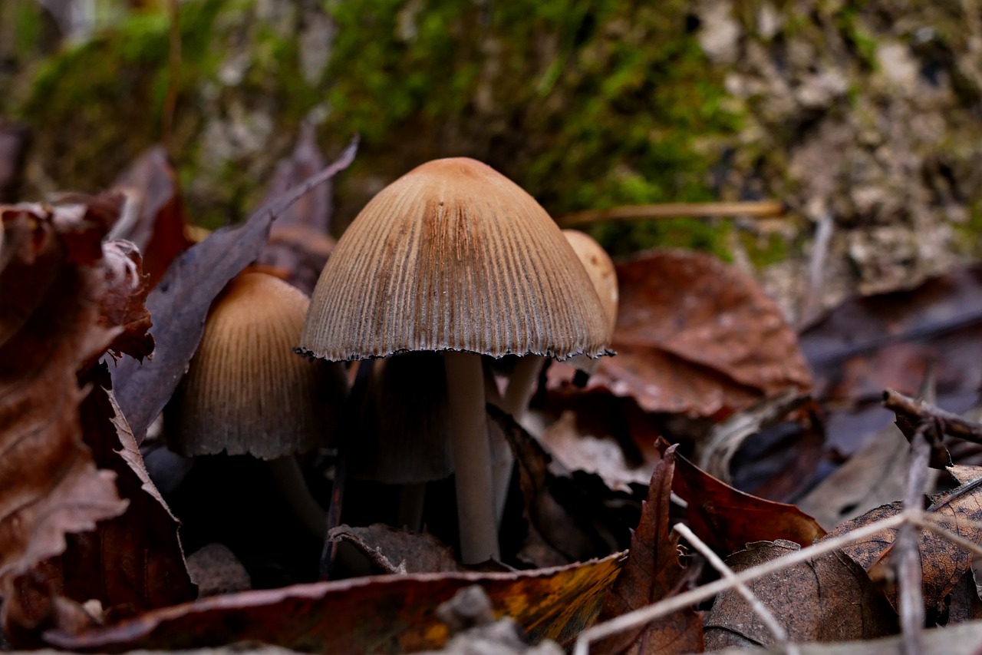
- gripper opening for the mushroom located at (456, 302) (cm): 3.3
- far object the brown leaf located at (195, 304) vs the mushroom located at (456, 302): brown leaf
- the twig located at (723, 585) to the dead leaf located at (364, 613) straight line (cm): 3.4
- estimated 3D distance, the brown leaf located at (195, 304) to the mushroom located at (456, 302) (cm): 4.2
